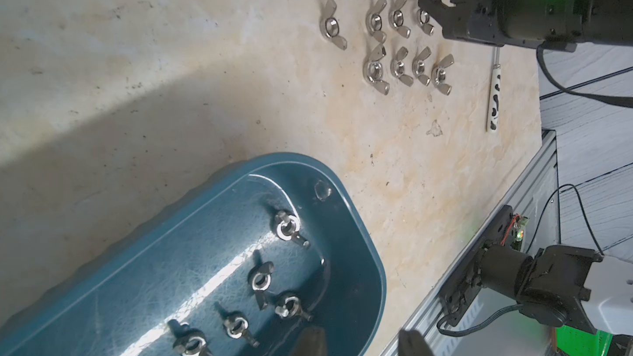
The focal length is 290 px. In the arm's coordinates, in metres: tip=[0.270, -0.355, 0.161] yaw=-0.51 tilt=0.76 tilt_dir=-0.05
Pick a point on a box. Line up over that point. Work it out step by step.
Box: at (178, 292)
Going straight down, the gripper lands at: (219, 222)
Gap right in the image ≈ -0.026 m
Gap up in the image ≈ -0.039 m
Image right, in the arm's axes = (cos(yaw), sin(yaw)) = (cos(-0.51), sin(-0.51)) = (0.873, -0.488)
Image up, in the arm's axes = (-sin(yaw), cos(yaw)) = (0.488, 0.873)
Move = gap right × image right + gap up × image up = -0.026 × (0.873, -0.488) + (-0.039) × (0.488, 0.873) = (-0.042, -0.021) m
Target = tip + move = (0.270, -0.355) + (-0.042, -0.021) = (0.228, -0.376) m
Distance to move = √((-0.042)² + (-0.021)²) = 0.047 m
Already lined up (within 0.02 m)? 0.047 ≥ 0.02, so no
